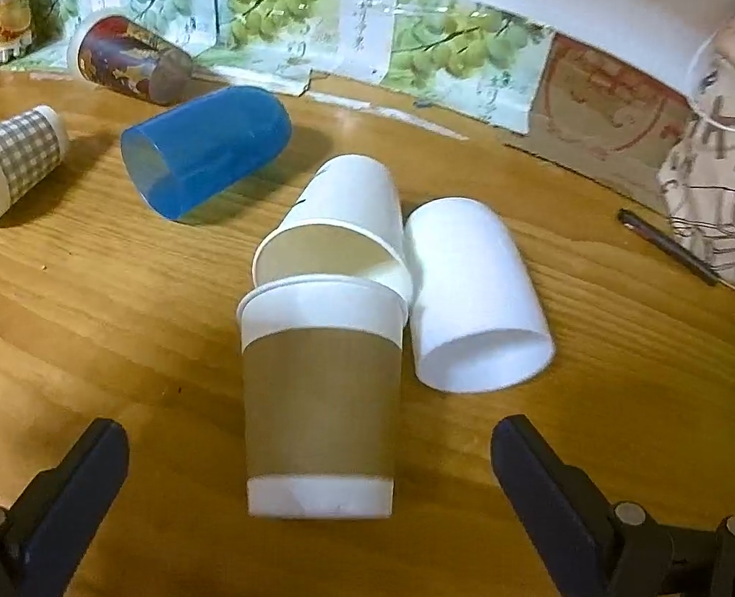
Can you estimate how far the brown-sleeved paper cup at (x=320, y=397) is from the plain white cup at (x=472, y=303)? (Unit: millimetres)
80 mm

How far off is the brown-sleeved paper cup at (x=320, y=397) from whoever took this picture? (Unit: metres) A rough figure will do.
0.14 m

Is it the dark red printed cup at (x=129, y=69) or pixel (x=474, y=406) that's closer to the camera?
pixel (x=474, y=406)

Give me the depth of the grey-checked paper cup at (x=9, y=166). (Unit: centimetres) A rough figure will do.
22 cm

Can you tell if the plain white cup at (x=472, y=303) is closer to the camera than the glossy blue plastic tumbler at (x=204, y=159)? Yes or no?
yes

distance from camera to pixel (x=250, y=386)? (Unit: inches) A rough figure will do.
6 in

